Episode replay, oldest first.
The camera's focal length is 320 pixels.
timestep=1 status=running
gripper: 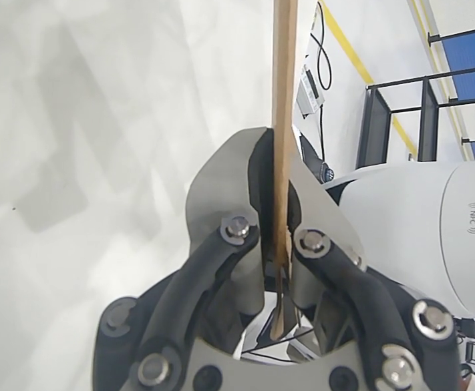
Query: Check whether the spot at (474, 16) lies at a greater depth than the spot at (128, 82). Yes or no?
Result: Yes.
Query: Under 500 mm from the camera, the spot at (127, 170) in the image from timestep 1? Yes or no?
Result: Yes.
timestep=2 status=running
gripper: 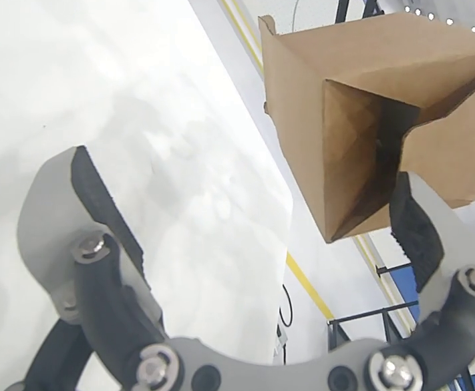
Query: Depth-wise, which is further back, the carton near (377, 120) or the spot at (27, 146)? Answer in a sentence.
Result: The more distant is the spot at (27, 146).
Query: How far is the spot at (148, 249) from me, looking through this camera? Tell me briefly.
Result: Maybe 318 mm.
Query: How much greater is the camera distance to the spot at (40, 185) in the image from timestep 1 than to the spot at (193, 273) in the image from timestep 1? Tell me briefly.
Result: Estimated 121 mm.
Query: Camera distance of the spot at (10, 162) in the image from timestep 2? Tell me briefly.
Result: Maybe 229 mm.
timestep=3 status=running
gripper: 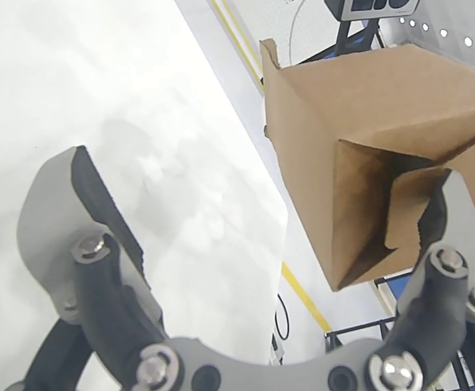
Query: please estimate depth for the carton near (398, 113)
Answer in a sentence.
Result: That's 105 mm.
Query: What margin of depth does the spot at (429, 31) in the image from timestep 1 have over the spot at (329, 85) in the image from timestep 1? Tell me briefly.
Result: Around 1483 mm, I think.
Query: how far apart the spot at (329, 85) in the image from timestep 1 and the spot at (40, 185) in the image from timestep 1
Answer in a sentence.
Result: I'd say 1715 mm.
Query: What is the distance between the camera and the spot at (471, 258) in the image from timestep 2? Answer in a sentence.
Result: The camera is 81 mm from the spot at (471, 258) in the image from timestep 2.
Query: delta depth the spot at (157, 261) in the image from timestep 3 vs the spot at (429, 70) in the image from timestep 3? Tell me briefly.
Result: 213 mm.
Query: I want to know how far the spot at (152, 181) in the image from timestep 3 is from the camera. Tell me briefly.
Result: Roughly 370 mm.
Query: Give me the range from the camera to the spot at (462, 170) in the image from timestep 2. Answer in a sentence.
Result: It's roughly 133 mm from the lens.
